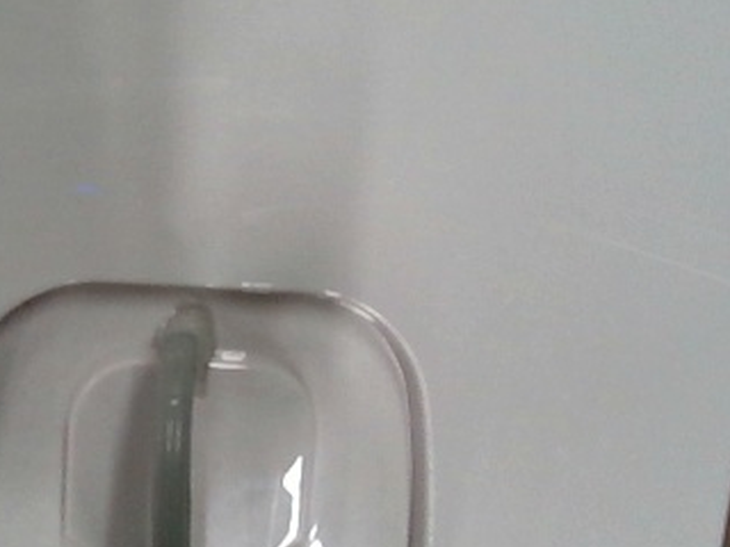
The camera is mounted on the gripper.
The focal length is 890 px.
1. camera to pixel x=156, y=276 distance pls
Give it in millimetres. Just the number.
160
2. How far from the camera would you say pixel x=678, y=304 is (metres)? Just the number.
0.188
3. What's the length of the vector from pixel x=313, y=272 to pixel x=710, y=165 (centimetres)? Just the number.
8.1
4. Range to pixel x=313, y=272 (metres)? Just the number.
0.168
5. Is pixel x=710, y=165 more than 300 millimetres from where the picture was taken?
No.
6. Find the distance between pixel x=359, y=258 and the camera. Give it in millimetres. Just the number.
170
